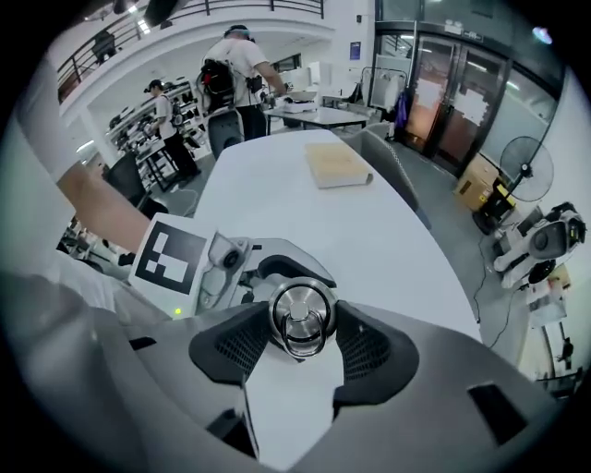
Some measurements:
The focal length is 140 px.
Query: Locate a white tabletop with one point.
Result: [305, 212]
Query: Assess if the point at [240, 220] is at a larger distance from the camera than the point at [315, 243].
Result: Yep.
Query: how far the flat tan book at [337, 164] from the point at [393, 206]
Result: 18.8 cm.
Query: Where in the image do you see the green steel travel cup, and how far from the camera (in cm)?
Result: The camera can't see the green steel travel cup from here.
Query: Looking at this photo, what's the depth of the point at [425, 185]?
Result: 169.0 cm.
